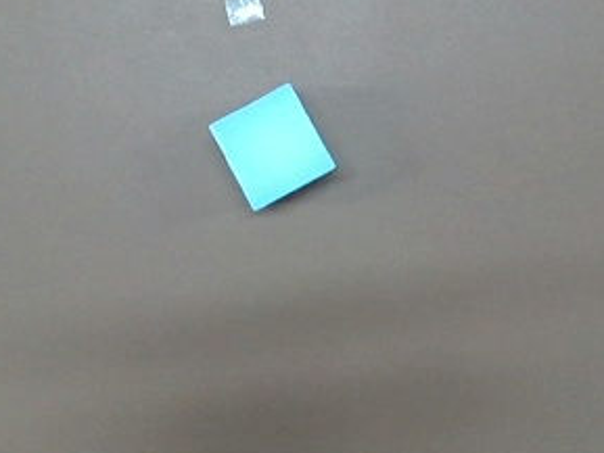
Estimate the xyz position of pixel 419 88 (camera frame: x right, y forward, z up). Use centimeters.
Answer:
(8.1, 56.1, 9.5)

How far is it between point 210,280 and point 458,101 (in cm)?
21.6

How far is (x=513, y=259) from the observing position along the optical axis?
576 millimetres

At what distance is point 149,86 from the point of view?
56.2cm

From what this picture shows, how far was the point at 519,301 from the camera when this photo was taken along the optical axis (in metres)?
0.580

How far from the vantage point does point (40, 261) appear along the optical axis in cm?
57.8

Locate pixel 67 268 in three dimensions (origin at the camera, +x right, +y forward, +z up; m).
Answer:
(-0.167, 0.579, -0.030)

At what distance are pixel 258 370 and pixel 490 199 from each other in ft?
0.676

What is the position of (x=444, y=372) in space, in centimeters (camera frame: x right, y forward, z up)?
(10.3, 58.7, -10.6)

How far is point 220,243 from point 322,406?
0.462ft

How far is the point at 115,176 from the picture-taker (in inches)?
22.45

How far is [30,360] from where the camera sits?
0.588m

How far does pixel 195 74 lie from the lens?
560 millimetres

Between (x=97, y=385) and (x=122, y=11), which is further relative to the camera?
(x=97, y=385)

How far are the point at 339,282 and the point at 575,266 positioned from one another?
168 millimetres

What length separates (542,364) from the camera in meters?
0.586

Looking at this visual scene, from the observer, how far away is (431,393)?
589 mm

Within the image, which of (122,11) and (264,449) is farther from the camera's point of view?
(264,449)

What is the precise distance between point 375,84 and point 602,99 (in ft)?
0.519

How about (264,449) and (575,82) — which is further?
(264,449)

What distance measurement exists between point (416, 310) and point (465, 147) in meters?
0.120
